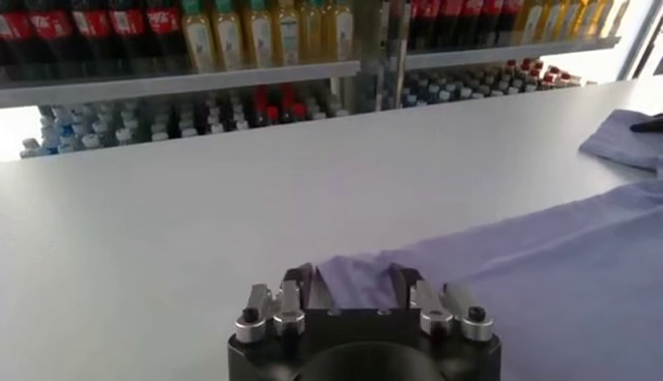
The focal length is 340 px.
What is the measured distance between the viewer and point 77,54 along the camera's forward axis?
0.726 m

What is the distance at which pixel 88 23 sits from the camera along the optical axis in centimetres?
69.0

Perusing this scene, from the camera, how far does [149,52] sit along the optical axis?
2.484 feet
